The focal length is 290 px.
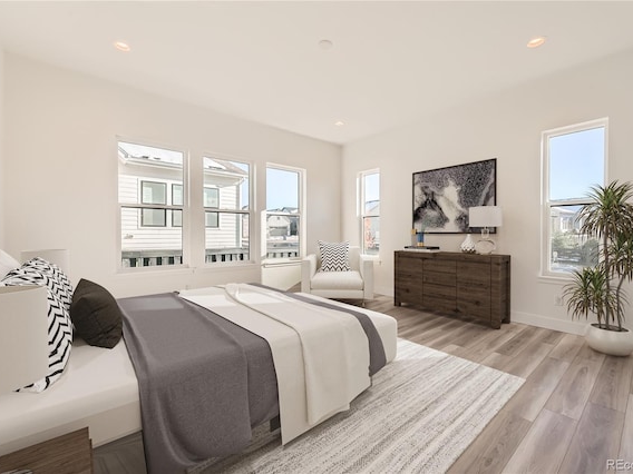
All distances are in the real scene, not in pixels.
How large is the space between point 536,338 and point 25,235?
17.2ft

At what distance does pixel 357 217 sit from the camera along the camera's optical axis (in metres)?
5.36

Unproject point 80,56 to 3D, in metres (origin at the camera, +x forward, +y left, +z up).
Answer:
(2.85, 2.30, 1.77)

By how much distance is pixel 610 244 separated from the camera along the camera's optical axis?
268cm

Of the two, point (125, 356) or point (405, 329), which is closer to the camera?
point (125, 356)

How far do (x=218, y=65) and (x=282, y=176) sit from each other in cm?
221

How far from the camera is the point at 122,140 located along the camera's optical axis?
3480 millimetres

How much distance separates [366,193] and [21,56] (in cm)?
463

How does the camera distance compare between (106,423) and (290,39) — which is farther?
(290,39)

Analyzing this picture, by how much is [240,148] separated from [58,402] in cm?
386

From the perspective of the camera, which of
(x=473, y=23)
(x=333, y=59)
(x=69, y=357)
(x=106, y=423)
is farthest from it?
(x=333, y=59)

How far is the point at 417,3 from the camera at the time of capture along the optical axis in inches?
83.0

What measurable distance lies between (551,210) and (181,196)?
456 cm

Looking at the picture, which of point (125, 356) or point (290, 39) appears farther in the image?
point (290, 39)

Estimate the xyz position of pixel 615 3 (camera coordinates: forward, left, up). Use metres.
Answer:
(2.09, -2.22, 1.73)

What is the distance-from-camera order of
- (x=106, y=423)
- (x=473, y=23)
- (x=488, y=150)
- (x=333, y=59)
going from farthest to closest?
(x=488, y=150) > (x=333, y=59) > (x=473, y=23) > (x=106, y=423)

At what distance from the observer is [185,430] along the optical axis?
1.20 metres

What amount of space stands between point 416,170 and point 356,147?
139cm

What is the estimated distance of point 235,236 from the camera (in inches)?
176

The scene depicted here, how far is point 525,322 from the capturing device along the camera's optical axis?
3.32 metres

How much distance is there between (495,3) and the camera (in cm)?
209

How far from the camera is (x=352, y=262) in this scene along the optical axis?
15.0ft

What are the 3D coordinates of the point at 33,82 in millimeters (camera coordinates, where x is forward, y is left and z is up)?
(2939, 2829, 1548)
